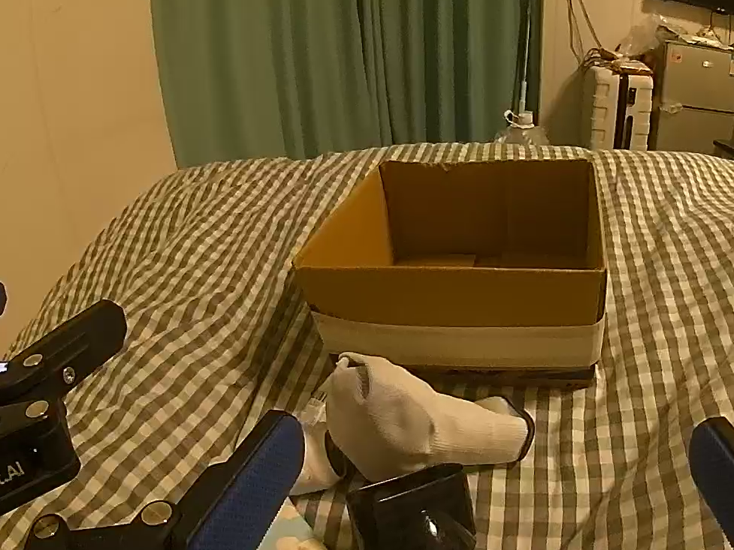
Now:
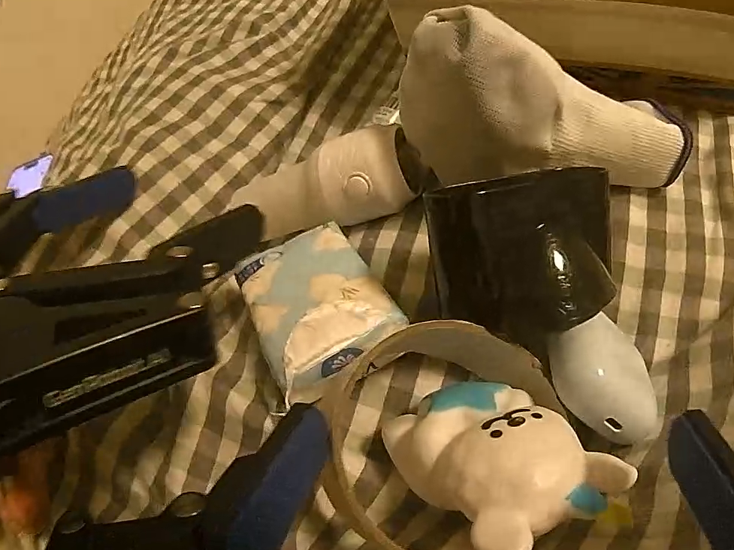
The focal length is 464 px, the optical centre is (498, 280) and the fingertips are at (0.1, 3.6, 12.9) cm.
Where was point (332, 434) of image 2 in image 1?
out of view
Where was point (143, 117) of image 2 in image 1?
[134, 386]
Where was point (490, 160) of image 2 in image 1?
[390, 460]
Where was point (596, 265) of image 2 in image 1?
[460, 530]
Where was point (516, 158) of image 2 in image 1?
[407, 460]
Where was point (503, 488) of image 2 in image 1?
out of view
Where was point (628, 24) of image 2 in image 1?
[491, 340]
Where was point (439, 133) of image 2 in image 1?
[354, 443]
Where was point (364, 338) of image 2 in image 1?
out of view
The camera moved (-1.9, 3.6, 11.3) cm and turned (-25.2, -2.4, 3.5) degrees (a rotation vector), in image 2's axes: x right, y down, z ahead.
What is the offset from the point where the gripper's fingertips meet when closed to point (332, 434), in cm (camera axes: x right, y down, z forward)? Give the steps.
In image 1: out of view, so can't triangulate
Depth ≈ 11.5 cm
Right of the camera ≈ -4.5 cm
Down from the camera ≈ 4.2 cm
Offset = (right, down, depth) − fingertips = (-4.5, 4.2, 11.5) − (0.1, 3.6, 12.9) = (-4.6, 0.6, -1.4) cm
Between the fingers? maybe
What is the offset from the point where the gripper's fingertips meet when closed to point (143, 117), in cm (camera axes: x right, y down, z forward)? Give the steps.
In image 1: (134, 386)
Lens distortion: too large to triangulate
Depth ≈ 20.0 cm
Right of the camera ≈ -21.0 cm
Down from the camera ≈ -9.6 cm
Offset = (right, down, depth) − fingertips = (-21.0, -9.6, 20.0) − (0.1, 3.6, 12.9) = (-21.1, -13.2, 7.1) cm
Between the fingers? no
